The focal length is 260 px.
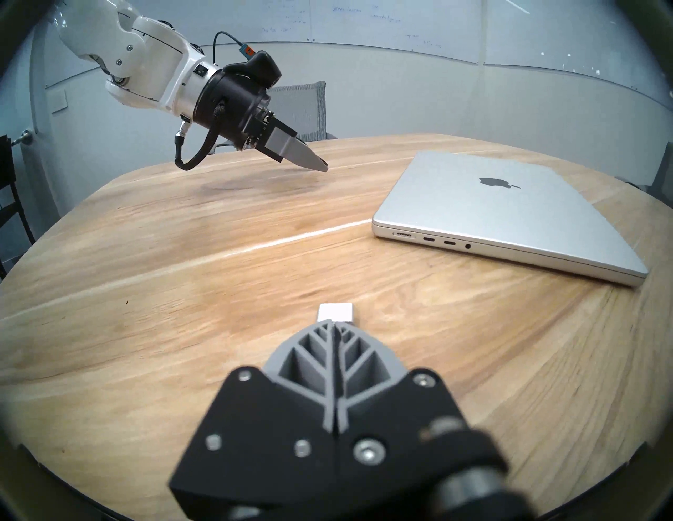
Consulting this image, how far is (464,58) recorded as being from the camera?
213.9 centimetres

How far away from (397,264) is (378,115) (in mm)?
2260

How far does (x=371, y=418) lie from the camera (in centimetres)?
5.9

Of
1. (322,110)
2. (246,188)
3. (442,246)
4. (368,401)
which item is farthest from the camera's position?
(322,110)

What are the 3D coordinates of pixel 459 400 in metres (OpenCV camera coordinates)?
(0.051, 0.058, 0.094)

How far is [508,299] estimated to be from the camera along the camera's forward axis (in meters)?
0.143

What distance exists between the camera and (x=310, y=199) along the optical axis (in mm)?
290

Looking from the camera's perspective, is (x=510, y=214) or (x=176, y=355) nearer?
(x=176, y=355)

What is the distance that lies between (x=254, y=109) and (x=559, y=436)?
358 mm

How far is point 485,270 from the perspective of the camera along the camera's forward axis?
0.168 meters

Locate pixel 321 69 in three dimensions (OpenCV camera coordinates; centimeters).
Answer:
(-8.6, -133.4, 171.1)

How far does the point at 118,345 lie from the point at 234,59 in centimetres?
192.5

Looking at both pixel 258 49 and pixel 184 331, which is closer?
pixel 184 331

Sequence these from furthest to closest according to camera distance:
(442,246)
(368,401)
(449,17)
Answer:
(449,17) > (442,246) > (368,401)

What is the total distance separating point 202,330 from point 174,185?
0.336 m

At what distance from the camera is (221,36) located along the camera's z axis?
1337mm

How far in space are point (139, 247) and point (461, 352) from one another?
0.255 metres

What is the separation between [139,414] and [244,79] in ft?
1.098

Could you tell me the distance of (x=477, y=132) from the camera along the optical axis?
8.330 feet

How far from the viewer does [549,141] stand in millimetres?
1905

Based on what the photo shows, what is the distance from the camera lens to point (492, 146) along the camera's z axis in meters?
0.618

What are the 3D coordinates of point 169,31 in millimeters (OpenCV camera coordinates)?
(-183, -251, 224)

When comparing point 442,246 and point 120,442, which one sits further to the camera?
point 442,246
